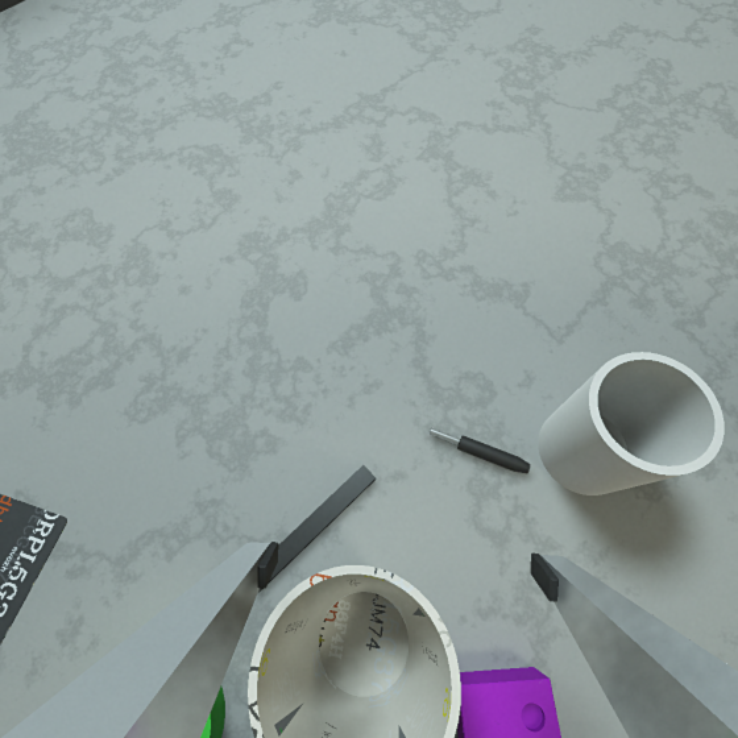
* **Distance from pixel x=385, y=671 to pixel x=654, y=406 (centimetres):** 18.1 centimeters
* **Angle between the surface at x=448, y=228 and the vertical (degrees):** 90 deg
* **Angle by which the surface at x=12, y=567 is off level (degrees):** 0 deg
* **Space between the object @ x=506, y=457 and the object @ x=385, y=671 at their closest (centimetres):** 8.2 centimeters
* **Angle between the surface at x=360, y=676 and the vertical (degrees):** 90 deg
